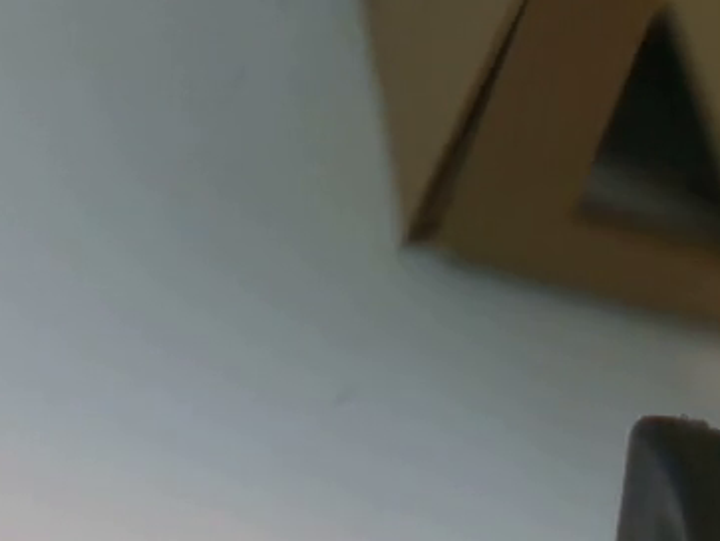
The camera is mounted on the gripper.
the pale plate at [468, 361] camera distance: can't see any pale plate
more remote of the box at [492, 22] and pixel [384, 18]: pixel [384, 18]
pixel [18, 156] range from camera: 432 mm
